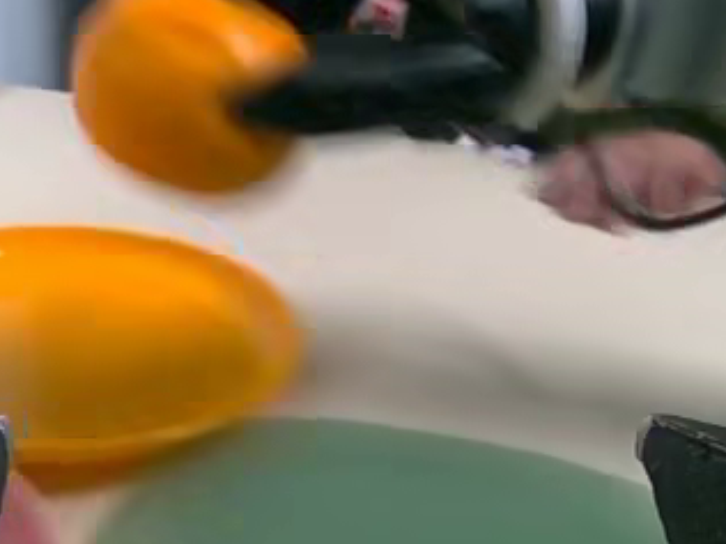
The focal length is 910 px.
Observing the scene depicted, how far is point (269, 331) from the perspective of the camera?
0.394 meters

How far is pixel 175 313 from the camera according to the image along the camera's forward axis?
41.8 cm

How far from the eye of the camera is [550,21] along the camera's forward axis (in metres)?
0.284

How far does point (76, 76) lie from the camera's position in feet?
0.858

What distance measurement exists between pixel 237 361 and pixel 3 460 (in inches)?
11.26

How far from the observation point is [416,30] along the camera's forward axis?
28.2cm

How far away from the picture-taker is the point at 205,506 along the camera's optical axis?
0.953 ft

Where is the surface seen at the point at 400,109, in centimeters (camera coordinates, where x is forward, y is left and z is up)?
(26.3, -1.0, 4.5)

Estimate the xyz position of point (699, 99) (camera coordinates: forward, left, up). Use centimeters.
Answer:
(32.9, -11.3, 5.7)

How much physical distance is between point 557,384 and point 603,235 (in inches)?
9.95

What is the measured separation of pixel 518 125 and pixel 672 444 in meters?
0.213

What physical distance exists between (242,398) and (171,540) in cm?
7.6

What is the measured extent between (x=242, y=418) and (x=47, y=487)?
8.4cm

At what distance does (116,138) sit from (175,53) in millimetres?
31

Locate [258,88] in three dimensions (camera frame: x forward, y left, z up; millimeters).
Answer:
(250, 29, 50)

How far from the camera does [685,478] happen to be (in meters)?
0.093

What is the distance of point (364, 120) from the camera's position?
260 mm

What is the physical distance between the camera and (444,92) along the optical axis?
0.877 ft
